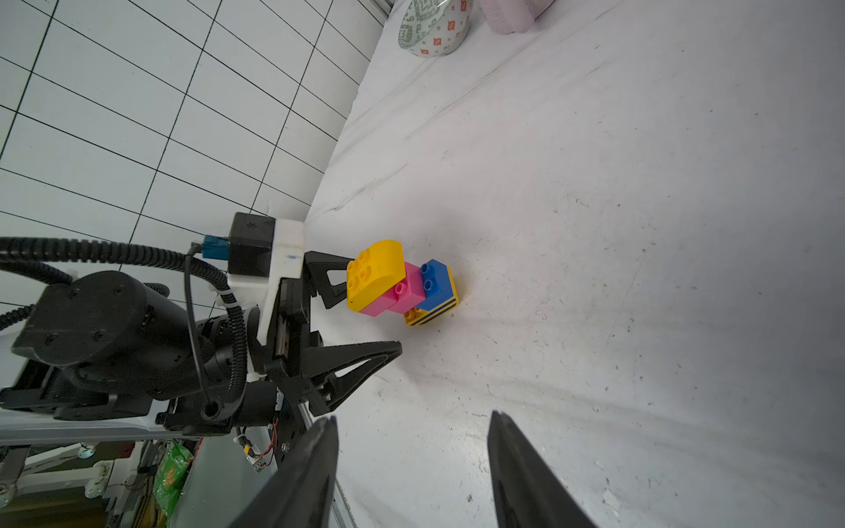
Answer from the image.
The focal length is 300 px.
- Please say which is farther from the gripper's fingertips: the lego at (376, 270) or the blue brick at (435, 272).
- the blue brick
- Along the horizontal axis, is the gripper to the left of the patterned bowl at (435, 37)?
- yep
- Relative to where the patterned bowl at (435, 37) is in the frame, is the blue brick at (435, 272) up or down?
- down
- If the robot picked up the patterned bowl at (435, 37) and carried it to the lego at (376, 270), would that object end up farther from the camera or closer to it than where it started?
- closer
